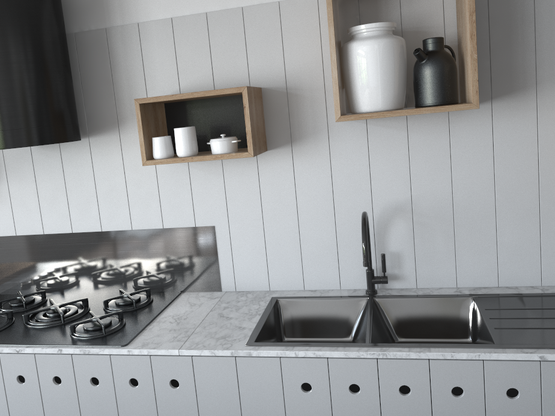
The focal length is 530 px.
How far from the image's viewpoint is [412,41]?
6.58ft

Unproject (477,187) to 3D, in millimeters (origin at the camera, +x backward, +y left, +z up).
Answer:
(-2067, -763, 79)

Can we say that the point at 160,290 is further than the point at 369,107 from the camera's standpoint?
Yes

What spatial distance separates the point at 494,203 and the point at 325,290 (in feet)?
2.45

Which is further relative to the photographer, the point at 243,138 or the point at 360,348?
the point at 243,138

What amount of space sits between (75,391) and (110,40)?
55.8 inches

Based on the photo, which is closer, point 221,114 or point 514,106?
point 514,106

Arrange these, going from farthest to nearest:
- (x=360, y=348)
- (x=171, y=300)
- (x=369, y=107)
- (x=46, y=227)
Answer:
(x=46, y=227)
(x=171, y=300)
(x=369, y=107)
(x=360, y=348)

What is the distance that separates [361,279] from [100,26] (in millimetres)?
1555

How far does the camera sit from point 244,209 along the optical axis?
2264mm

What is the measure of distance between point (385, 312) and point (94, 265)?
1.33 metres

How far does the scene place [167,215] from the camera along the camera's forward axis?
91.9 inches

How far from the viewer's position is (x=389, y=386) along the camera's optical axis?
169cm

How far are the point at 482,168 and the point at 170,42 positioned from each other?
1350 mm

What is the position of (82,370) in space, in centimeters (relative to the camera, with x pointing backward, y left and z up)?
(-190, 70, -58)

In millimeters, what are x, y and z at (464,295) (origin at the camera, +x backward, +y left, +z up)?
(-2057, -705, -330)

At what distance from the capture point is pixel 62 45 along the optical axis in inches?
81.6

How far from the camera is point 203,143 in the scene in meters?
2.23

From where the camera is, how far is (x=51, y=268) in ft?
8.21

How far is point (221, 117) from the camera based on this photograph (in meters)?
2.20

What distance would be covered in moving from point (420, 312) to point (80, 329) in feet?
4.27

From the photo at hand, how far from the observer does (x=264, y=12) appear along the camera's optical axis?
6.84ft

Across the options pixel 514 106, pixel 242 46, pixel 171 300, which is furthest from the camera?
pixel 171 300
